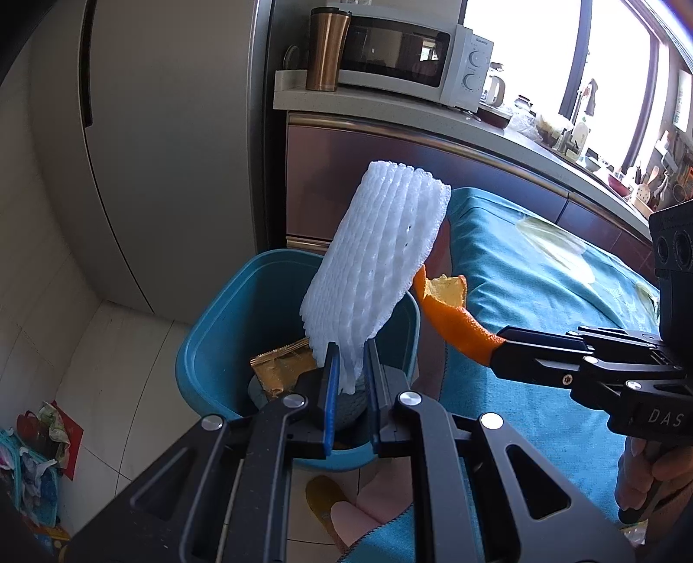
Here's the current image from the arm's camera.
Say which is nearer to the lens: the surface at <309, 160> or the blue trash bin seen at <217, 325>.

Between the surface at <309, 160> and the blue trash bin seen at <217, 325>, the one closer to the camera is the blue trash bin seen at <217, 325>.

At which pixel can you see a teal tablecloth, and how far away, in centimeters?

<542, 295>, 22.4 cm

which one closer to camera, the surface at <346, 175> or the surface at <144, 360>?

The surface at <346, 175> and the surface at <144, 360> differ in depth, and the closer of them is the surface at <346, 175>.

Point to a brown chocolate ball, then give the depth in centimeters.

I don't see the brown chocolate ball anywhere in the frame.

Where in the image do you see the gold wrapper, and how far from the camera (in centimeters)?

<277, 368>, 30.4 cm

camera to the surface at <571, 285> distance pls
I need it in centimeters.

From the lens, the surface at <571, 285> is about 24.3 cm away.

